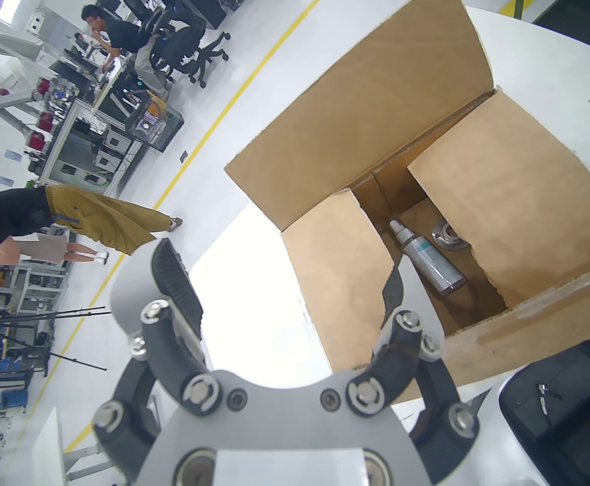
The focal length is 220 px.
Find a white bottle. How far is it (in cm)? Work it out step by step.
Pixel: (429, 260)
Edges: (393, 220), (456, 289)
Apparent span = sqrt((456 - 393)^2 + (289 - 220)^2) = 93 px
True span ≈ 13.9 cm
Distance from the camera = focal length * true span / apparent span = 220 * 13.9 / 93 = 32.9 cm
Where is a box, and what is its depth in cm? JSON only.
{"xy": [406, 130], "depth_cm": 26.1}
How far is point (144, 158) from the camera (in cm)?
286.1
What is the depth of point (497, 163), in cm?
21.2
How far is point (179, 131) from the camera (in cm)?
246.0
